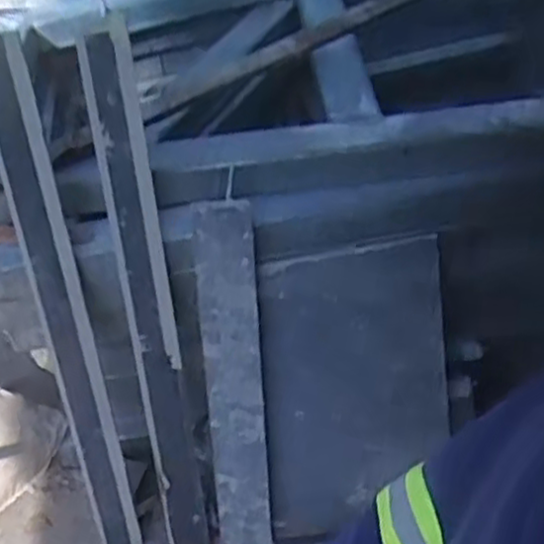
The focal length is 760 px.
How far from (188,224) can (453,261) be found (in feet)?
1.829

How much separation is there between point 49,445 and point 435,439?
2.741 ft

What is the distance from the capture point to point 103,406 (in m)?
1.486

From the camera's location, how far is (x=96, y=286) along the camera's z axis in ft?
4.459

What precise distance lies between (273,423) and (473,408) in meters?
0.454

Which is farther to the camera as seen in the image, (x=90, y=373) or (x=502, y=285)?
(x=502, y=285)

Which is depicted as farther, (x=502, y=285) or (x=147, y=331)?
(x=502, y=285)

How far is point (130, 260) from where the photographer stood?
4.374 feet

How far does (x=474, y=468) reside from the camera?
1613mm

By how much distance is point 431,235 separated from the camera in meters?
1.440

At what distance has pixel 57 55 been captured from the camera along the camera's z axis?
2.054 meters

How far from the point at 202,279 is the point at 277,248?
0.146 m

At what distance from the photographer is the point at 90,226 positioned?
1.333m

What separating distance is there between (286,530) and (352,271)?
22.56 inches

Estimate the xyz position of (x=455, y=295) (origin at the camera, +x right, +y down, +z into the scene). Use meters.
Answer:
(0.393, 0.050, 1.621)

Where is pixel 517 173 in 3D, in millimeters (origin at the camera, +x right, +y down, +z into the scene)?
(453, -181, 1408)

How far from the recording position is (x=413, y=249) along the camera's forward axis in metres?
1.420

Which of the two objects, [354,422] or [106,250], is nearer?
[106,250]

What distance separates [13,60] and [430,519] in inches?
40.86

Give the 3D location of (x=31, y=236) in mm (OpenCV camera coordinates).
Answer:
(-413, -60, 1306)

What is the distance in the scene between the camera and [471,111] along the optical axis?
1.333m
